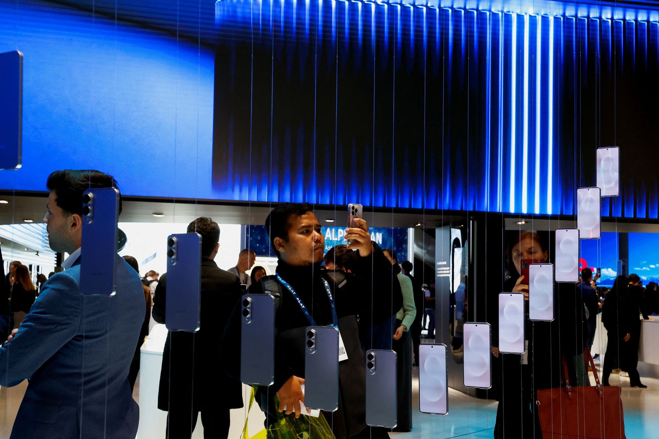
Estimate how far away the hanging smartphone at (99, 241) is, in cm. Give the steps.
Edge pixels: (102, 188), (97, 294)
Actual span across the view: about 30.2 cm
Span in pixels = sqrt((102 - 97)^2 + (294 - 188)^2) = 106 px
Focal length: about 620 px
Distance from the camera = focal length * actual span / span in pixels = 620 * 30.2 / 106 = 176.6 cm
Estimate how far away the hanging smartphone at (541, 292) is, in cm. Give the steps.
Edge pixels: (541, 263), (541, 320)
Actual span across the view: about 31.6 cm
Span in pixels = 320 - 263 = 57 px
Distance from the camera = focal length * actual span / span in pixels = 620 * 31.6 / 57 = 343.7 cm
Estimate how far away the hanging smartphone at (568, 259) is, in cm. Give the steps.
Edge pixels: (567, 228), (566, 282)
Actual span across the view: about 30.3 cm
Span in pixels = sqrt((567 - 566)^2 + (282 - 228)^2) = 54 px
Distance from the camera = focal length * actual span / span in pixels = 620 * 30.3 / 54 = 347.9 cm
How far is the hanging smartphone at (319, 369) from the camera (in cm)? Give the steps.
Edge pixels: (322, 326), (321, 410)
Actual span across the view: about 30.1 cm
Span in pixels = sqrt((322 - 321)^2 + (410 - 326)^2) = 84 px
Distance from the camera = focal length * actual span / span in pixels = 620 * 30.1 / 84 = 222.2 cm
